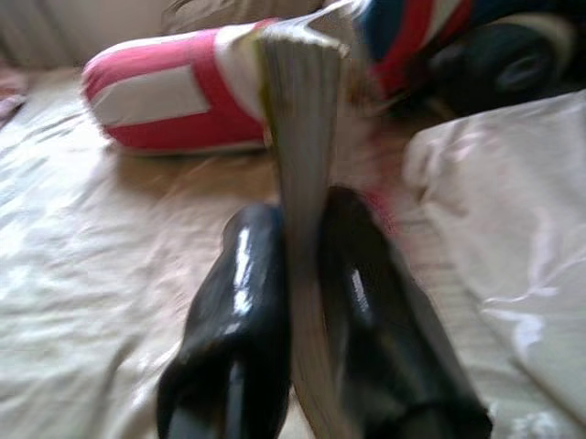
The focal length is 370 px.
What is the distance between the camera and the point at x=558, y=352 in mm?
274
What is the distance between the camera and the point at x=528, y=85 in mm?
506
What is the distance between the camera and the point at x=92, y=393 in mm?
353
